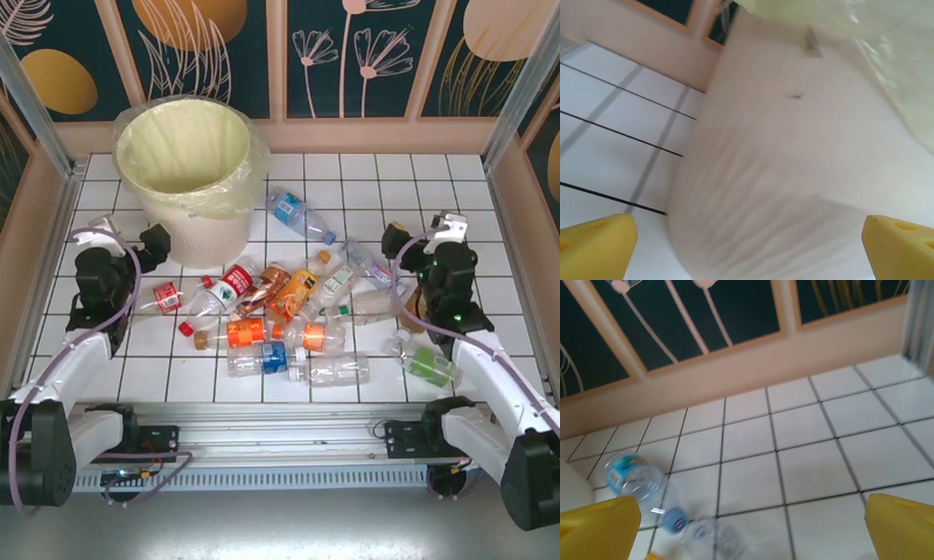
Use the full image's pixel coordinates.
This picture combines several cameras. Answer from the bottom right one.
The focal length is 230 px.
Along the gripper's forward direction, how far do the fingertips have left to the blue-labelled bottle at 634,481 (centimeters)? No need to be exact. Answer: 20 centimeters
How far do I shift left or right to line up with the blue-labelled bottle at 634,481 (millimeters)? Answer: left 172 millimeters
